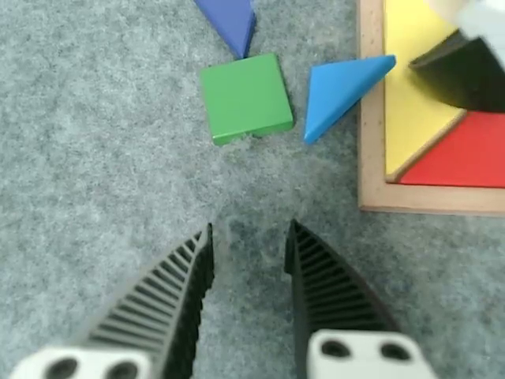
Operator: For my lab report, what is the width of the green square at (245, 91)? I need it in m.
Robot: 0.035 m.
